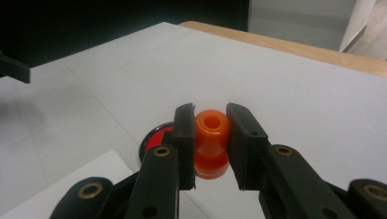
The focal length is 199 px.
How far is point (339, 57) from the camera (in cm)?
35.6
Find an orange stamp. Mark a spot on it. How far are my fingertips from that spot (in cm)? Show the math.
Where the fingertips would meet: pixel (208, 120), depth: about 11.2 cm
Orange stamp: pixel (210, 144), depth: about 9.2 cm
Forward = object depth - fingertip depth = 9.2 - 11.2 = -2.0 cm
Right of the fingertips: about -0.1 cm
Down from the fingertips: about 1.0 cm
Total distance = sqrt(forward^2 + right^2 + down^2) = sqrt((-2.0)^2 + (-0.1)^2 + 1.0^2) = 2.2 cm
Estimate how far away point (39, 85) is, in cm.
35.8
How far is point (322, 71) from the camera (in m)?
0.294
